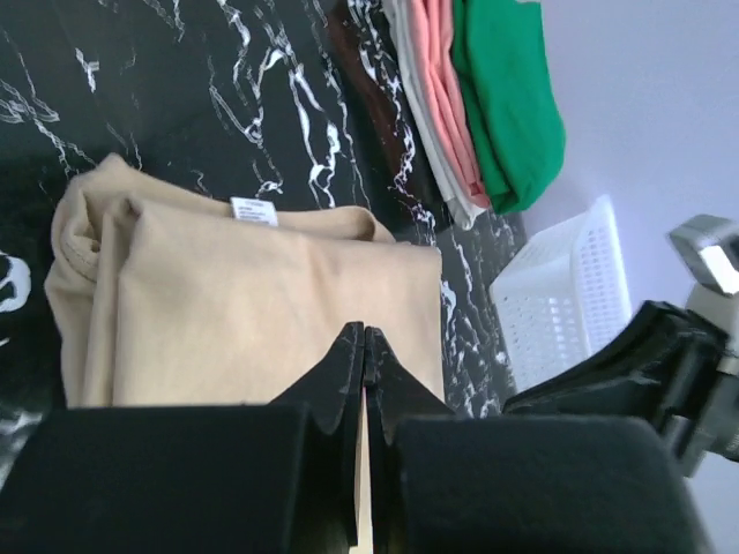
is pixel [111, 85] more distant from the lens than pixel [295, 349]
No
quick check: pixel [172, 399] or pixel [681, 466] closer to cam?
Pixel [172, 399]
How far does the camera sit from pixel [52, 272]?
Approximately 0.172 metres
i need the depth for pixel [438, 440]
Approximately 0.033 metres
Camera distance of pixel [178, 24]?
Approximately 0.230 metres
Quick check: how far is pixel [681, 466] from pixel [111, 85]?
Approximately 0.352 metres
